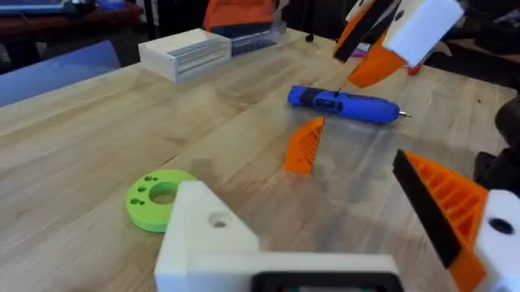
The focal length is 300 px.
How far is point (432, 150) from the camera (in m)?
0.501
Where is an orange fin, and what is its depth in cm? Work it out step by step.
Position in the image: (302, 149)
Edges: (290, 140), (317, 147)
Span in pixels = √((317 - 290)² + (147 - 140)²) = 28 px
Real span ≈ 3.7 cm
Depth = focal length · real span / span in pixels = 300 · 3.7 / 28 = 39.6 cm
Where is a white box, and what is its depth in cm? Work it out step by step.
Position in the image: (190, 52)
Edges: (144, 66), (230, 43)
Span in pixels = √((230 - 144)² + (66 - 43)²) = 89 px
Real span ≈ 20.9 cm
Depth = focal length · real span / span in pixels = 300 · 20.9 / 89 = 70.4 cm
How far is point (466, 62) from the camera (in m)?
1.256
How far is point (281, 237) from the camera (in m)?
0.339
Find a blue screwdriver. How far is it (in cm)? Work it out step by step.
Position in the image: (369, 109)
Edges: (347, 117), (351, 94)
Span in pixels = √((351 - 347)² + (117 - 94)²) = 23 px
Real span ≈ 4.3 cm
Depth = focal length · real span / span in pixels = 300 · 4.3 / 23 = 56.1 cm
